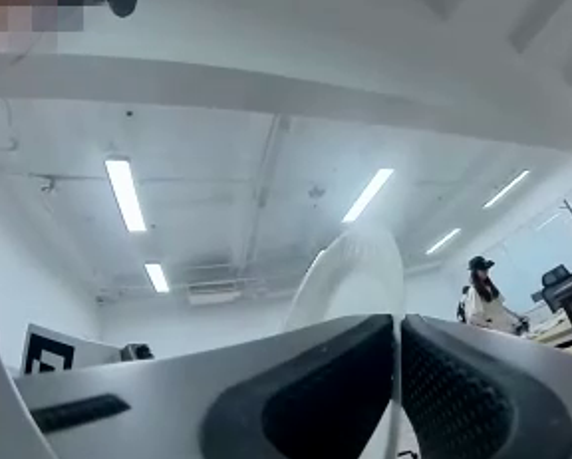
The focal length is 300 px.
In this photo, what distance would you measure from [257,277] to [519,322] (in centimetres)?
560.0

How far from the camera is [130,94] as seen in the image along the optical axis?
1.266 metres

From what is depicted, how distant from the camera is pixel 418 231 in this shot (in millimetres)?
7086

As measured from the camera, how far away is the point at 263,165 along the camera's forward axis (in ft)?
13.201

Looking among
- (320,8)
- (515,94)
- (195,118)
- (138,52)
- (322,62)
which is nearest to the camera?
(138,52)

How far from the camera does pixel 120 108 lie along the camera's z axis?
2.967 meters

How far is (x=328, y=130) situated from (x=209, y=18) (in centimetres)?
261.8

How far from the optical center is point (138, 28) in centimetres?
119.2

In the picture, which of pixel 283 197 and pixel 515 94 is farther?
pixel 283 197

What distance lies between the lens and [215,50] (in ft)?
4.033

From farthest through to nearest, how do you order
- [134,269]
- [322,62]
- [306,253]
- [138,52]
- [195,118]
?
[306,253] > [134,269] > [195,118] > [322,62] > [138,52]

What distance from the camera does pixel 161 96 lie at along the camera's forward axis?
1293 mm

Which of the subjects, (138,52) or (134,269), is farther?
(134,269)

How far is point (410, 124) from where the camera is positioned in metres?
1.600

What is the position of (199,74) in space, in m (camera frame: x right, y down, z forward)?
(-0.395, -0.622, 1.205)

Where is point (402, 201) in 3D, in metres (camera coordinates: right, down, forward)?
(2.368, -0.538, 5.900)

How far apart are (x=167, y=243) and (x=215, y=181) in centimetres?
184.3

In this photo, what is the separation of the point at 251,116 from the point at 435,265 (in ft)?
19.970

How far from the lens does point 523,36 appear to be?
100.12 inches

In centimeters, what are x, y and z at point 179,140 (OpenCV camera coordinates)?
(-125.2, -97.2, 348.5)

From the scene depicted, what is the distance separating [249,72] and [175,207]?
371.2 centimetres

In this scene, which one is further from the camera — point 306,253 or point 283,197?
point 306,253

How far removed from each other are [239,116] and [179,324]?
16.049 feet
